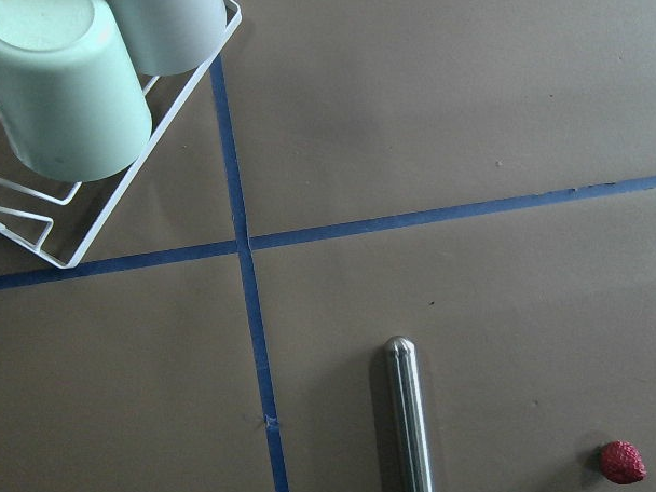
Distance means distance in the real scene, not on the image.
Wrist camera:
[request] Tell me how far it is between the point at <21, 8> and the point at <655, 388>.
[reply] 49.0 cm
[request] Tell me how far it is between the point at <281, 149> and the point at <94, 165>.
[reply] 14.4 cm
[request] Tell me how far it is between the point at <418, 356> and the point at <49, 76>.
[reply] 29.8 cm
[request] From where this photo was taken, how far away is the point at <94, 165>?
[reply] 26.6 cm
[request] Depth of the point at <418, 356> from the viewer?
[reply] 38.4 cm
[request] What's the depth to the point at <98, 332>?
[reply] 36.1 cm
